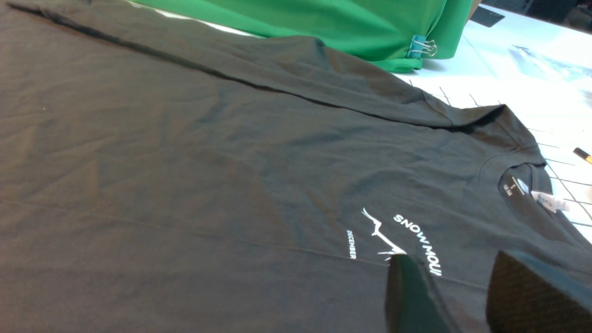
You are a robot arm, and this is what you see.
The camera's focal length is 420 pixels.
Could you check which is nearer to the camera, the point at (x=128, y=146) or the point at (x=373, y=290)? The point at (x=373, y=290)
Can you measure the point at (x=452, y=154) to the point at (x=373, y=290)? Roughly is fine. 244 mm
The point at (x=371, y=227) closer than 700 mm to the lens? Yes
